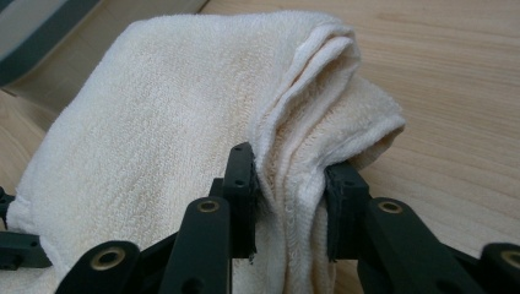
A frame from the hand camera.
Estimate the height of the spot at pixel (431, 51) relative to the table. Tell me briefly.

It's 0 mm up.

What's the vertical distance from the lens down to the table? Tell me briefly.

It's 140 mm up.

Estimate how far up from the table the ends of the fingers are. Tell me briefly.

The tips are 44 mm up.

